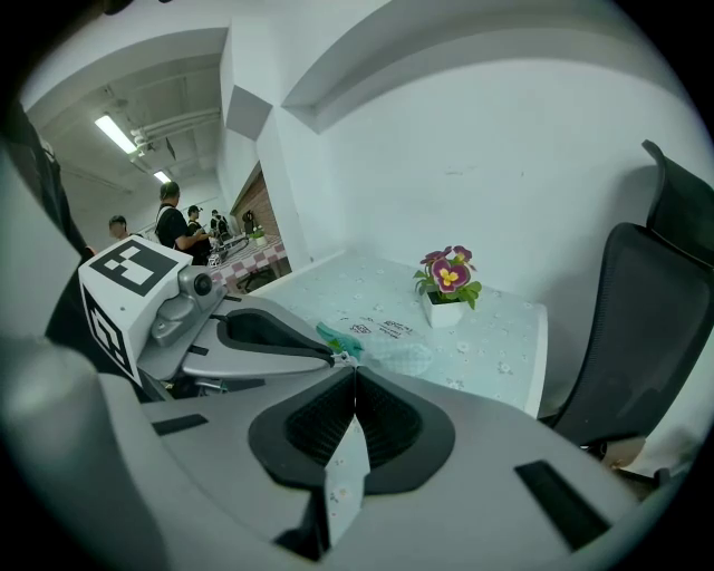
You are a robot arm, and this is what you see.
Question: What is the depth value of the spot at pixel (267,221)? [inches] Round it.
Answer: 73 in

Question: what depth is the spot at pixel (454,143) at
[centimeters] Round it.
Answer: 32 cm

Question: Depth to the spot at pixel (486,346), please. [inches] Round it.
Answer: 10 in

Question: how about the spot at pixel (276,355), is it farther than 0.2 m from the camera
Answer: No

